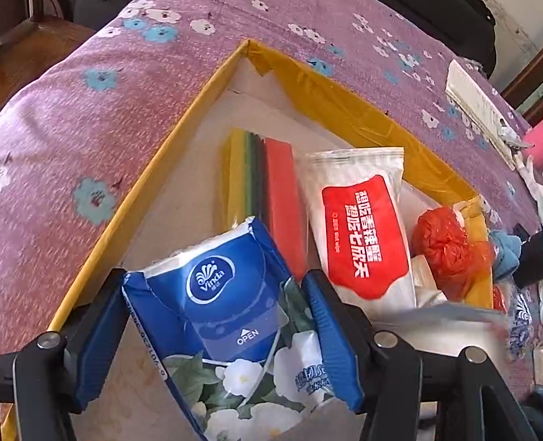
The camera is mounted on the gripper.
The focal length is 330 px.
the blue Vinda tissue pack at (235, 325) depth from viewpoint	10.3 centimeters
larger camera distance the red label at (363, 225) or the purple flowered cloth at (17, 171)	the red label
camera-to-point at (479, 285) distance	20.6 centimeters
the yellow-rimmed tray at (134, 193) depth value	11.4 centimeters
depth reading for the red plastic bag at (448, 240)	20.7 centimeters
